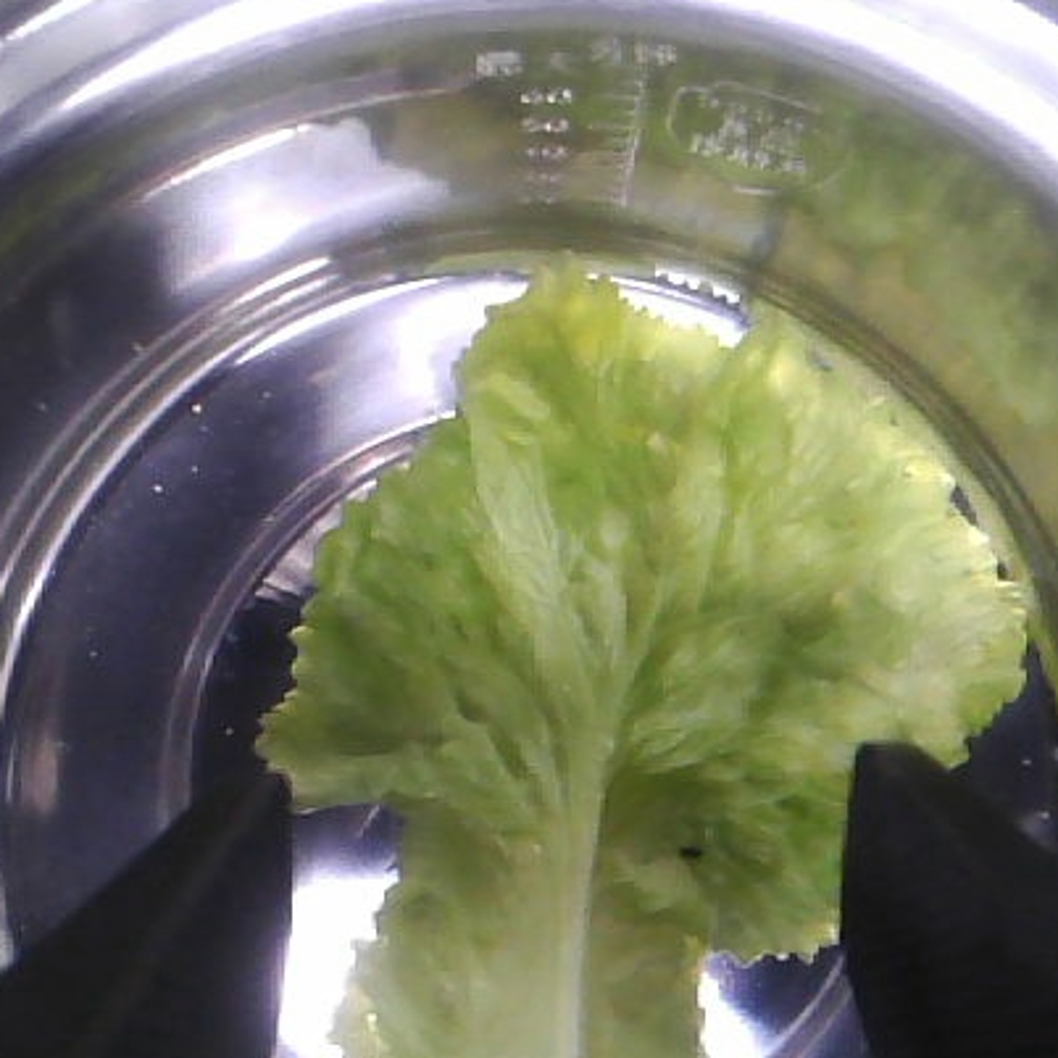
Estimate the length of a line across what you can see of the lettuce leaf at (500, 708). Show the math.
Physical size ≈ 10.7 cm
Endpoints: (316, 575), (823, 943)
Apparent size = √((823 − 316)² + (943 − 575)²) = 626 px
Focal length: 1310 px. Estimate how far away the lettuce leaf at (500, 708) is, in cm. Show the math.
Distance = focal length × physical size / apparent size = 1310 × 10.7 / 626 = 22.4 cm
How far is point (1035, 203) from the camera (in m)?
0.174
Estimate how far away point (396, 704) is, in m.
0.225
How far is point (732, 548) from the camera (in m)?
0.217
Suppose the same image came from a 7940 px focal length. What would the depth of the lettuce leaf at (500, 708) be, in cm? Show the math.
Distance = focal length × physical size / apparent size = 7940 × 10.7 / 626 = 135.7 cm
